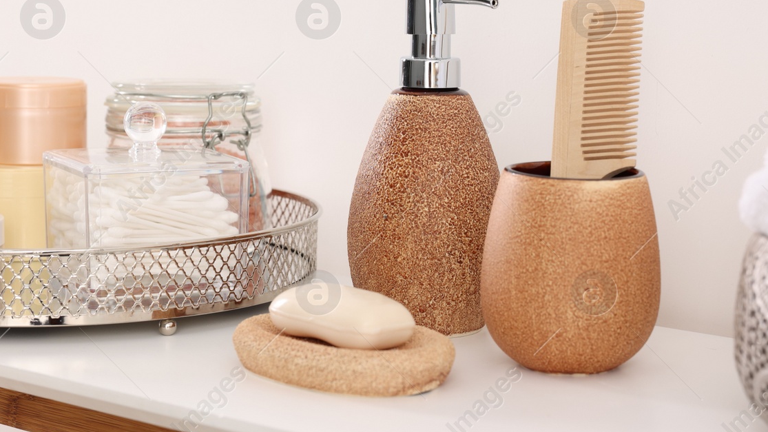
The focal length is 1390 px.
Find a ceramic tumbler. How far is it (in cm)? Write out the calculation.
Pixel: (569, 269)
Opposite edges: (567, 179), (574, 373)
Size in pixels = √((574 − 567)² + (373 − 179)²) = 194 px
True size ≈ 10.1 cm
Depth = focal length × true size / size in pixels = 1390 × 10.1 / 194 = 72.4 cm
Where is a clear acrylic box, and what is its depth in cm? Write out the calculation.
Pixel: (142, 190)
Opposite edges: (46, 195), (248, 188)
Size in pixels = √((248 − 46)² + (195 − 188)²) = 202 px
True size ≈ 11.9 cm
Depth = focal length × true size / size in pixels = 1390 × 11.9 / 202 = 81.9 cm
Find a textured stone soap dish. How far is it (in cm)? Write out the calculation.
Pixel: (344, 362)
Opposite edges: (236, 351), (448, 371)
Size in pixels = √((448 − 236)² + (371 − 351)²) = 213 px
True size ≈ 10.8 cm
Depth = focal length × true size / size in pixels = 1390 × 10.8 / 213 = 70.5 cm
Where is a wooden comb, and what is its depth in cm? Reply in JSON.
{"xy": [597, 87], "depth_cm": 74.0}
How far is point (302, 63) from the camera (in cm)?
98.9
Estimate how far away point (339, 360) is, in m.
0.700
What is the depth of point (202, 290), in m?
0.804
